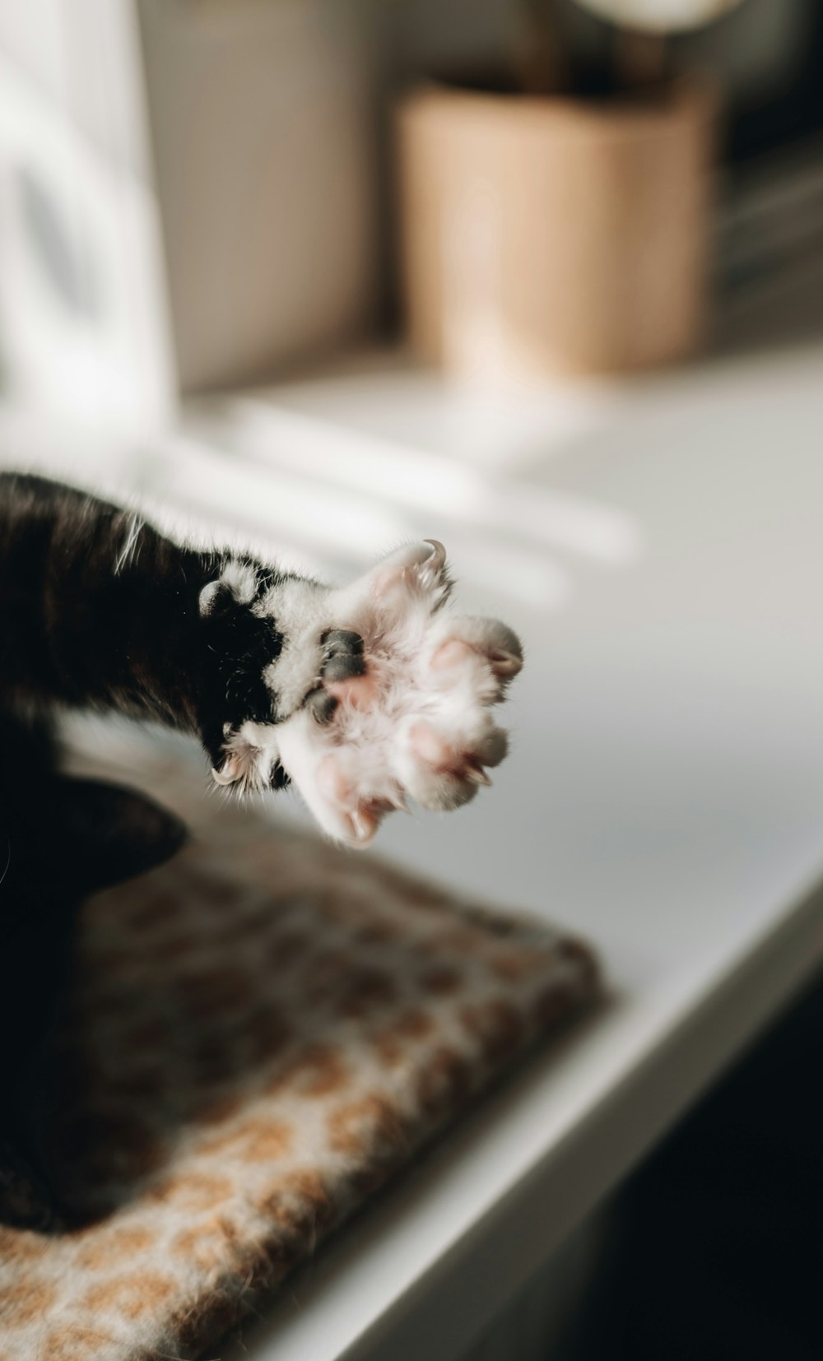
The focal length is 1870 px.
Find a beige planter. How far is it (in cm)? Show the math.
Pixel: (555, 229)
Opposite edges: (403, 232), (708, 229)
Size in the image = sqrt((708 - 403)^2 + (232 - 229)^2) = 305 px
Real size ≈ 13.5 cm
Distance = focal length * real size / size in the image = 1870 * 13.5 / 305 = 82.8 cm
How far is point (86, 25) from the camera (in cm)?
75.9
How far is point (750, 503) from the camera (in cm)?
72.8
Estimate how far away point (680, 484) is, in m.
0.751
